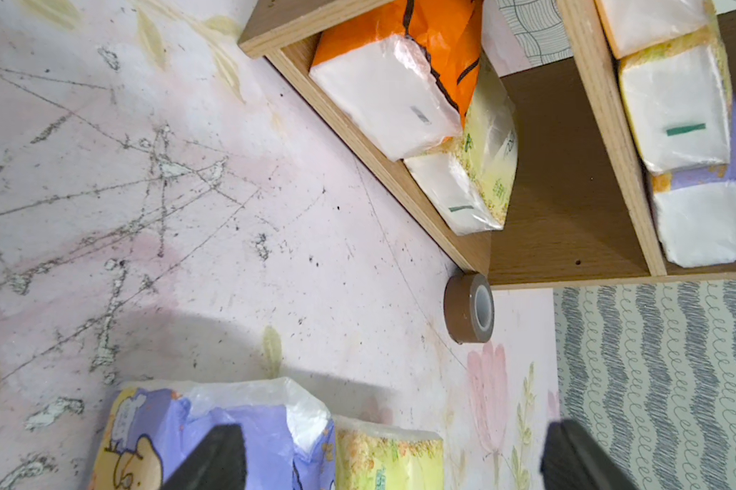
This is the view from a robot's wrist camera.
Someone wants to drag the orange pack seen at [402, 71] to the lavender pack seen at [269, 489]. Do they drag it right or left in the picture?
Left
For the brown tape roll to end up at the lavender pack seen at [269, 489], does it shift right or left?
Left
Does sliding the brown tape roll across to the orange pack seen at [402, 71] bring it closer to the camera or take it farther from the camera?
Closer
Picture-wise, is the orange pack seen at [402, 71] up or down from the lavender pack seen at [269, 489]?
Up
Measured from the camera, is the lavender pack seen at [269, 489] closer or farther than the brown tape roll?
Closer
